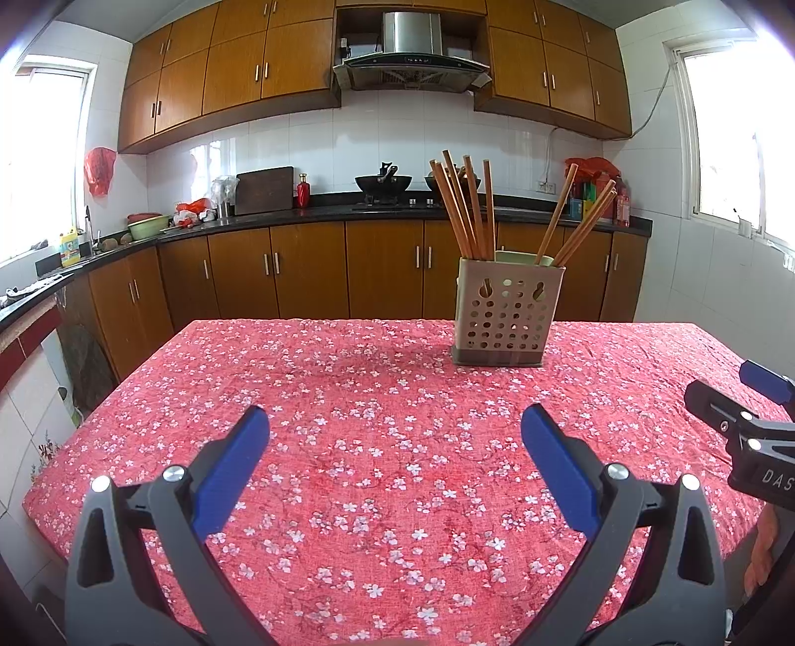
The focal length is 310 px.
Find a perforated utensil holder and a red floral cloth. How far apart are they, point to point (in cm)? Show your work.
Perforated utensil holder: at (506, 301), depth ≈ 34.6 cm
Red floral cloth: at (396, 505), depth ≈ 20.1 cm
Offset across the image ≈ 20.9 cm
Depth offset = 34.6 - 20.1 = 14.5 cm
Straight-line distance = √(offset across the image² + depth offset²) = √(20.9² + 14.5²) = 25.4 cm
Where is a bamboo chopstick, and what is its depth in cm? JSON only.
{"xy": [608, 194], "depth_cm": 24.3}
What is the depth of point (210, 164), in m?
1.613
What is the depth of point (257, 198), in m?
1.684
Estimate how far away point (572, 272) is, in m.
1.495
